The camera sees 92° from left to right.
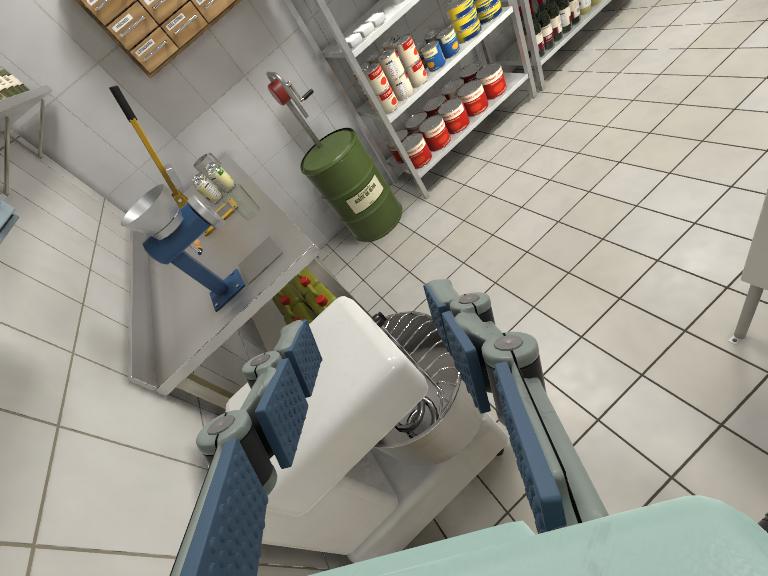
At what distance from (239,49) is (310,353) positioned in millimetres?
2254

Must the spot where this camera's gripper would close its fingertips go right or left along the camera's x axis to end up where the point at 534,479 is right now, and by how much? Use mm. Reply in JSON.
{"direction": "right", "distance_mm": 32}

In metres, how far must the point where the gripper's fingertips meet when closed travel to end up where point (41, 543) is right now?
0.749

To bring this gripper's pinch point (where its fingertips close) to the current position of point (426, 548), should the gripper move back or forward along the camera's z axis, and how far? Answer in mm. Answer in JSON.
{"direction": "back", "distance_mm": 120}

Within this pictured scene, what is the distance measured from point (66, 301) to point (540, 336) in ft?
5.301

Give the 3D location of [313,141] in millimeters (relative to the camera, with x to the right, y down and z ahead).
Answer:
(-415, -862, 2178)

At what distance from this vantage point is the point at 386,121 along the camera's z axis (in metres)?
2.024

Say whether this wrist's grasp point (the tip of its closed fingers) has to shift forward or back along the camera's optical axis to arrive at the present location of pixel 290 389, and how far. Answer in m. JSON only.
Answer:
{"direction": "back", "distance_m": 0.029}

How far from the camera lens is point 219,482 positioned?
9.0 centimetres

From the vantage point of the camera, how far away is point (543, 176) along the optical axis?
6.636 feet

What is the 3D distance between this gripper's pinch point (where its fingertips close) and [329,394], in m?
0.711

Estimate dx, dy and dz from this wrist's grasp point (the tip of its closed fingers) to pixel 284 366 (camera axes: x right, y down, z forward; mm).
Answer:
(-33, 6, -27)

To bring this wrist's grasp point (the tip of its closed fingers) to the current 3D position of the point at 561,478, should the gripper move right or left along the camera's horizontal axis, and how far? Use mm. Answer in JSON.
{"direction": "right", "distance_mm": 37}

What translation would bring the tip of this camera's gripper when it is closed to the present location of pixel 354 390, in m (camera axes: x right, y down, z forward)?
(-0.059, 0.200, 0.640)

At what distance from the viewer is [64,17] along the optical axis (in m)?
1.557

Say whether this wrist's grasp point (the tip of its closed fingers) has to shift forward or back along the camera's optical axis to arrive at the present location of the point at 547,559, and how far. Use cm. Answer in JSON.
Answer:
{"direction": "back", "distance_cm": 13.1}

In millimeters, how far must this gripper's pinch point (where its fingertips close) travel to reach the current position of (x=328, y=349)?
773

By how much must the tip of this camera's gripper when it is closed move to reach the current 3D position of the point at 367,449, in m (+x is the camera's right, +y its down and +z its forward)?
(-0.034, 0.362, 0.716)

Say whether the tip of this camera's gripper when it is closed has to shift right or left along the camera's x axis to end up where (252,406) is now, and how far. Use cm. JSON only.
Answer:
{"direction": "left", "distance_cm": 3.9}

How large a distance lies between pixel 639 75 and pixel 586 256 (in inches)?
51.59
